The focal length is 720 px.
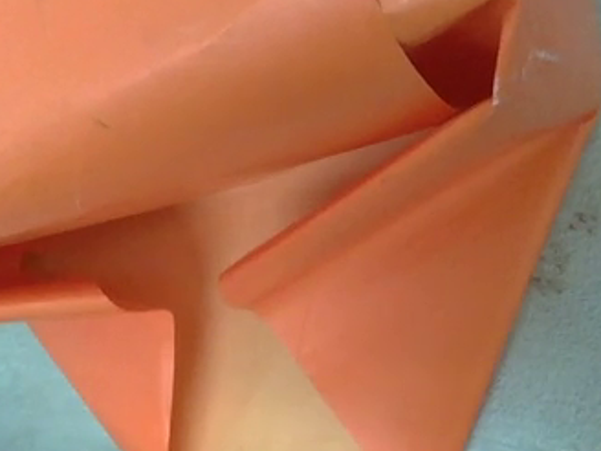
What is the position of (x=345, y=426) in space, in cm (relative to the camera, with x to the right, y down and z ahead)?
(0.9, 3.9, 14.0)

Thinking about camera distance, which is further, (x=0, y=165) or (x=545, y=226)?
(x=545, y=226)

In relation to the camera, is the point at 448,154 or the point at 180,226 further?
the point at 180,226

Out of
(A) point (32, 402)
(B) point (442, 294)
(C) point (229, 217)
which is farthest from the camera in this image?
(A) point (32, 402)

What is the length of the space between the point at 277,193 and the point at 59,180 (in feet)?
0.19

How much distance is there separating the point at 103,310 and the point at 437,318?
6.3 cm

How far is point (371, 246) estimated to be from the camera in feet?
0.44

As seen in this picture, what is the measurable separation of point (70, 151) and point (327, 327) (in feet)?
0.22

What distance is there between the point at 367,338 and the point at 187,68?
2.90 inches

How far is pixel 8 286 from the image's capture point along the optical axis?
14.6cm

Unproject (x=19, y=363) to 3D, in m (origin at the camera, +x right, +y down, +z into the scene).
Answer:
(-0.074, 0.036, 0.186)

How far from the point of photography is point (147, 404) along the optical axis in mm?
156

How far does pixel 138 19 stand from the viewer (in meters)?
0.08

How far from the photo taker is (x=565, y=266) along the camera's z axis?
12.2 cm

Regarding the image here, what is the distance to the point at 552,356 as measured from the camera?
0.406ft

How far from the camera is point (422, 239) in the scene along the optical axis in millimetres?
129

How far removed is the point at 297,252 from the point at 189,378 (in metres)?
0.05

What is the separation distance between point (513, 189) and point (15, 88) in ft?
0.26

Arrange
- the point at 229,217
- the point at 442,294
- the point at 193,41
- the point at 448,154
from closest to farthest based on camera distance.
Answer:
the point at 193,41 < the point at 448,154 < the point at 442,294 < the point at 229,217

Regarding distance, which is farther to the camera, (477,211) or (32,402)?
(32,402)

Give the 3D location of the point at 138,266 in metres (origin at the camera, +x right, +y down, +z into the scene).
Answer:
(-0.036, 0.009, 0.160)

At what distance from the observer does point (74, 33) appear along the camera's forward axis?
0.08m

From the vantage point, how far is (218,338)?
0.15 meters
